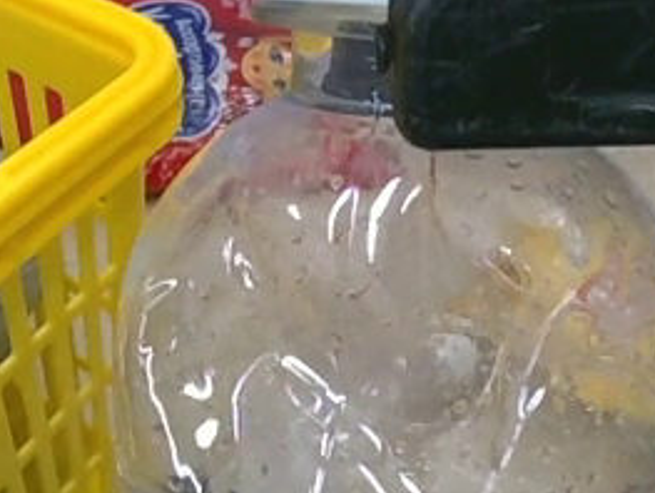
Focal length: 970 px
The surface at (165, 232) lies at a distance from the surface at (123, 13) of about 23.4 cm.
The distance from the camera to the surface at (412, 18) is 7.7 cm.
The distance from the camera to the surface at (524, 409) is 8.5 cm.
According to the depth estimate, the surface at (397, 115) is 8.1 cm from the camera.
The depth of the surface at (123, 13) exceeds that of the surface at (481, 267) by 22.8 cm.
